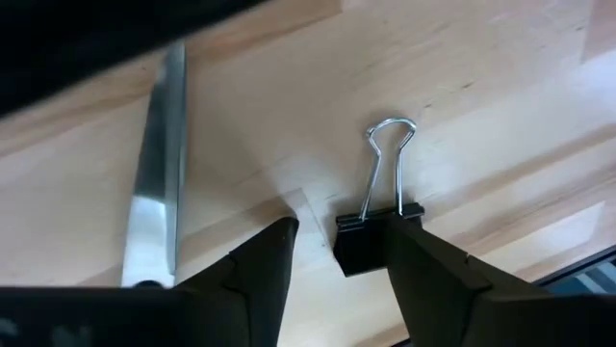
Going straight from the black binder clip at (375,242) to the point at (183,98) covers 73mm.
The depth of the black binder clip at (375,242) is 104mm.
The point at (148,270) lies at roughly 86mm from the camera.
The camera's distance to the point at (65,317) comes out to 35mm.
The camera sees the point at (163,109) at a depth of 65mm.
